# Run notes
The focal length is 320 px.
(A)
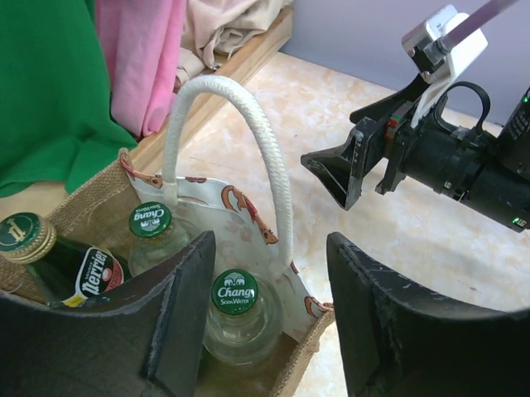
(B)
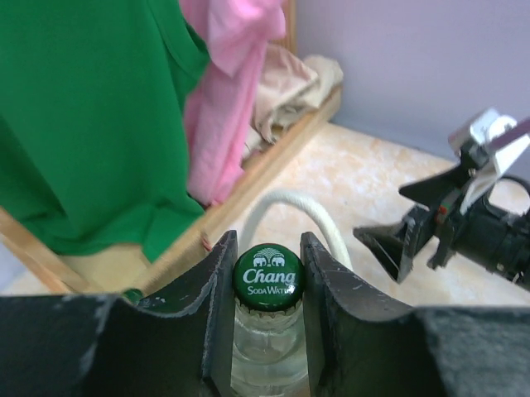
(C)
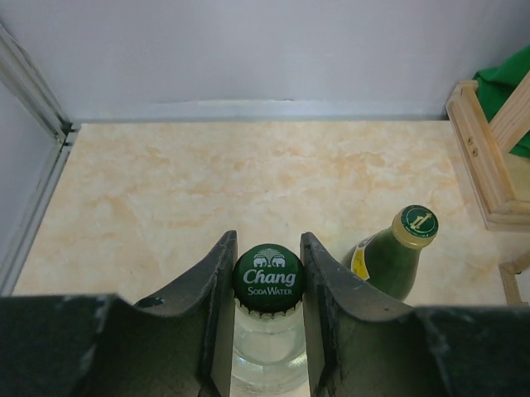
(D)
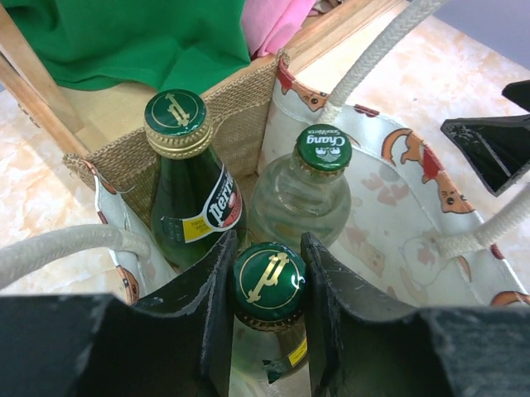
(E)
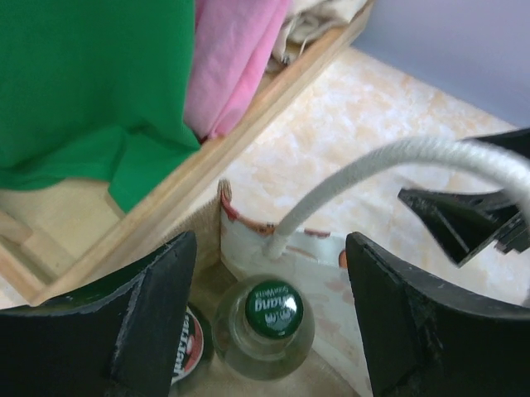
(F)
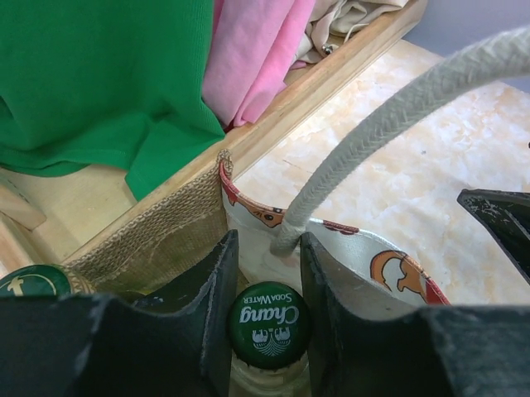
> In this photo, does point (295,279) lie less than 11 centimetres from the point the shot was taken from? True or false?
false
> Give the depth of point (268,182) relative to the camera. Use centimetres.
I'd say 32.7 centimetres.
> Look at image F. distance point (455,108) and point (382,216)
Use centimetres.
I get 18.2 centimetres.
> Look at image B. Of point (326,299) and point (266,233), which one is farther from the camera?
My answer is point (266,233).
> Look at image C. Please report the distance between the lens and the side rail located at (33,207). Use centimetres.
Roughly 46.3 centimetres.
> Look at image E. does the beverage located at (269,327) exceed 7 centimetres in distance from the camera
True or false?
true
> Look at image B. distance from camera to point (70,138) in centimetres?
About 32.6 centimetres.
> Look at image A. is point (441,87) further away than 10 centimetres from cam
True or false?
true
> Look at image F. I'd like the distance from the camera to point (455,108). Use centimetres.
38.0 centimetres from the camera.
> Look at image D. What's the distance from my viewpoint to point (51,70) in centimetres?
That's 34.5 centimetres.
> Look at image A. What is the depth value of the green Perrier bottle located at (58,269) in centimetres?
I'd estimate 20.5 centimetres.
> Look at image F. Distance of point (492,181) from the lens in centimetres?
It's roughly 32.8 centimetres from the lens.
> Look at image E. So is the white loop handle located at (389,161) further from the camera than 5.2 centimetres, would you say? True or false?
true
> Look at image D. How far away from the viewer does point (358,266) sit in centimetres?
Point (358,266) sits about 27.7 centimetres away.
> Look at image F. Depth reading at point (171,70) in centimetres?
23.0 centimetres from the camera.
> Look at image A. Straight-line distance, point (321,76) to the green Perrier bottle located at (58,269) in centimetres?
Best guess: 47.6 centimetres.
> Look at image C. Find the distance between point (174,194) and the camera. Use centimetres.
That's 44.9 centimetres.
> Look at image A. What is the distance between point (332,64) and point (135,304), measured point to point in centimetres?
I get 62.1 centimetres.
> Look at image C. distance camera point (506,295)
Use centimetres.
Looks like 36.8 centimetres.
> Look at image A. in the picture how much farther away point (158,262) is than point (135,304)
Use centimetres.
That's about 15.6 centimetres.
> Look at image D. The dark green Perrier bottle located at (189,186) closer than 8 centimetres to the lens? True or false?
false
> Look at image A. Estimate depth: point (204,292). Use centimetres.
Close to 12.4 centimetres.
